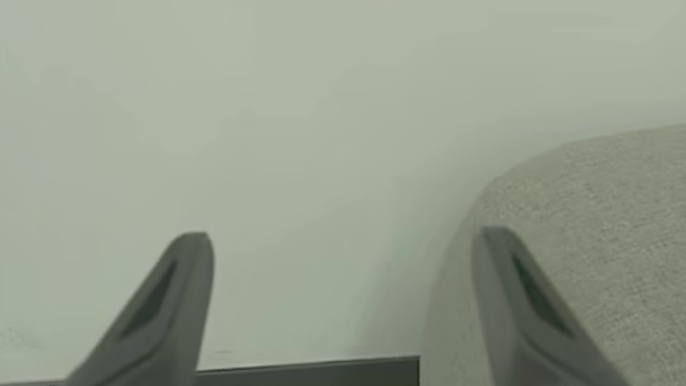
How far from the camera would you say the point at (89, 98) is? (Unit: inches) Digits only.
17.8

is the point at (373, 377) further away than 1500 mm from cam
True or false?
false

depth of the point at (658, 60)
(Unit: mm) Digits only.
447

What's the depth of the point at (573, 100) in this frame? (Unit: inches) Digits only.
18.2

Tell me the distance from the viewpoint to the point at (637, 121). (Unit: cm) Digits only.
47.2

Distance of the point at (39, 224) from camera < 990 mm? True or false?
true

